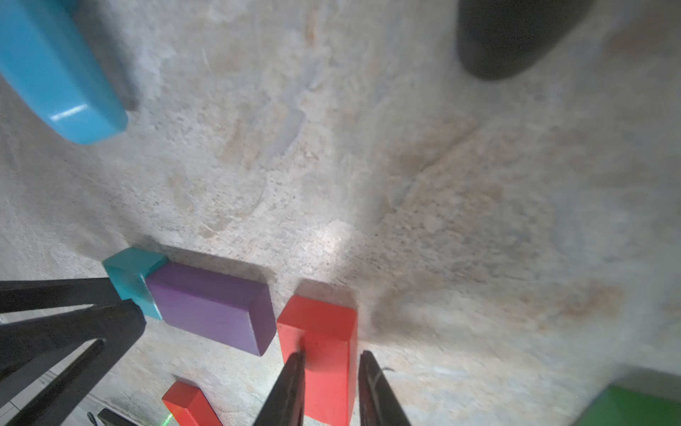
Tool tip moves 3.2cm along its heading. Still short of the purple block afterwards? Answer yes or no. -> No.
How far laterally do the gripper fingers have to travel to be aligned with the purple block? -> Left 5.3cm.
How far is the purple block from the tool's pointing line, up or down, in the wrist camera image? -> Up 1.1cm.
